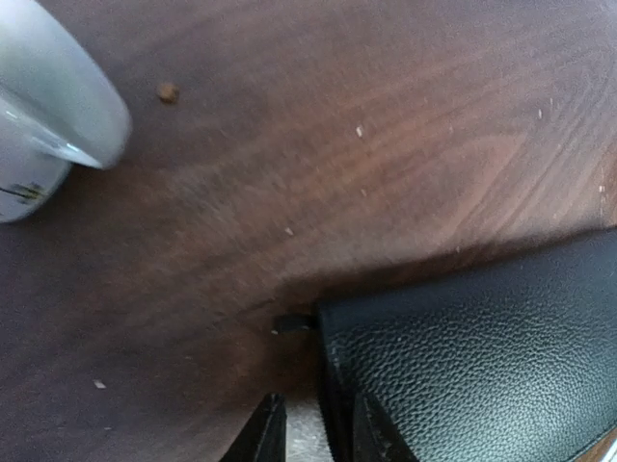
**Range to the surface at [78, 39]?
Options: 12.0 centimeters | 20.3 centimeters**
12.0 centimeters

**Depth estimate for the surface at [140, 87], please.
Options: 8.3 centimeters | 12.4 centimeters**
12.4 centimeters

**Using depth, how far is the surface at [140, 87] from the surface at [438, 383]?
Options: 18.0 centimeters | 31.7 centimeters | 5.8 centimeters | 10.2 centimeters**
18.0 centimeters

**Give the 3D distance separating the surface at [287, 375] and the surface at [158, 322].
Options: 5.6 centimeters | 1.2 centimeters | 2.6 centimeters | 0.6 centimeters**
5.6 centimeters

